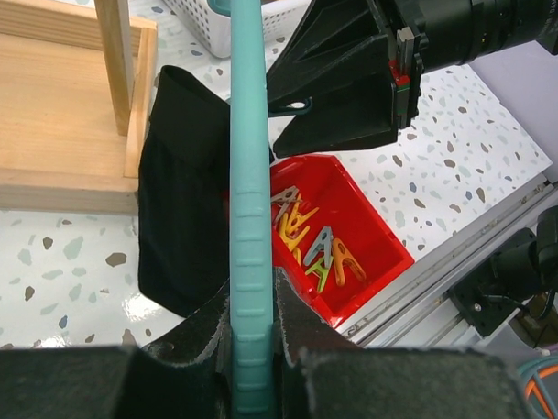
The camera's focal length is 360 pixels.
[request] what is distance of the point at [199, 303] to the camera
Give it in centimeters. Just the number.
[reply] 33.8
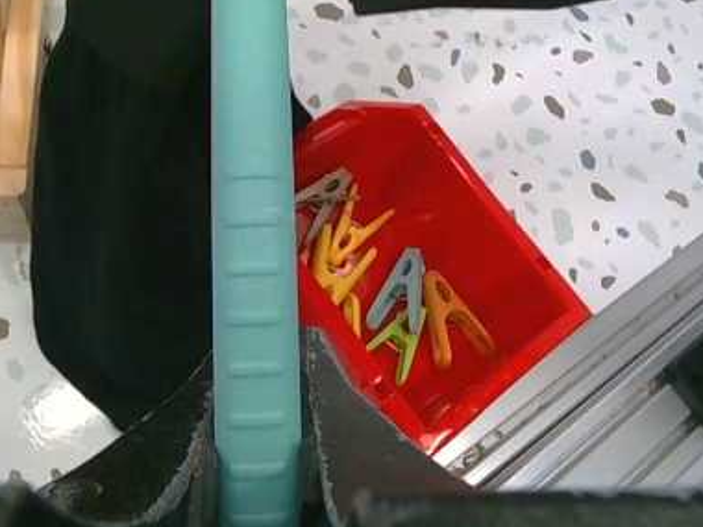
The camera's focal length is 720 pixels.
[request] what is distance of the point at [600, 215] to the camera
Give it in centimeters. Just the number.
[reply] 49.4
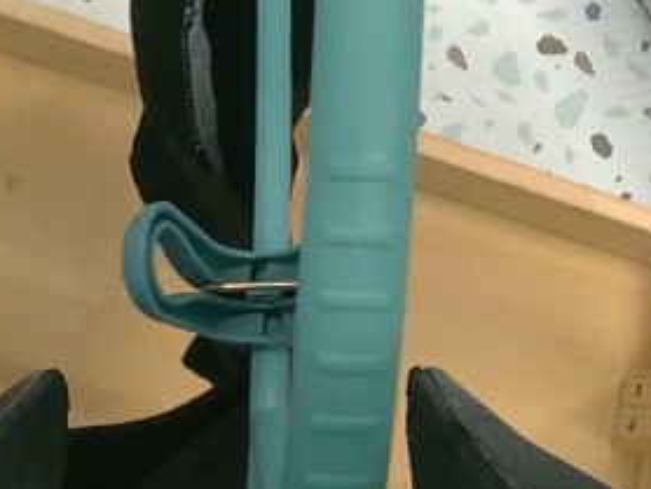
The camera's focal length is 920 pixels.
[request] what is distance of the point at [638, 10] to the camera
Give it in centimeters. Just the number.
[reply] 68.3
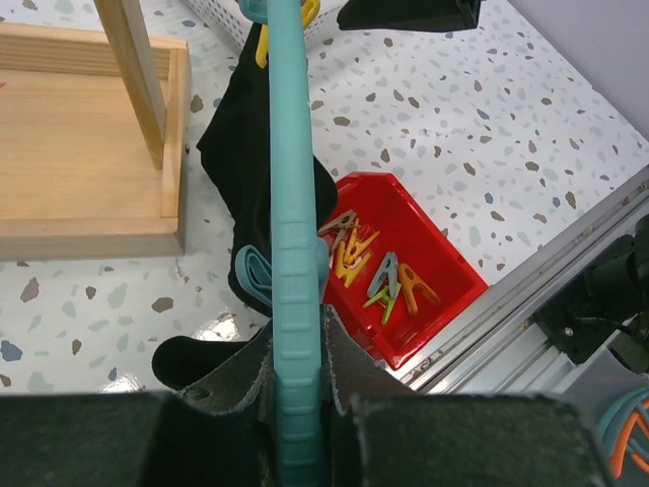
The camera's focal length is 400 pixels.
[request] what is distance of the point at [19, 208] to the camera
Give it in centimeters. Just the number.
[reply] 36.9
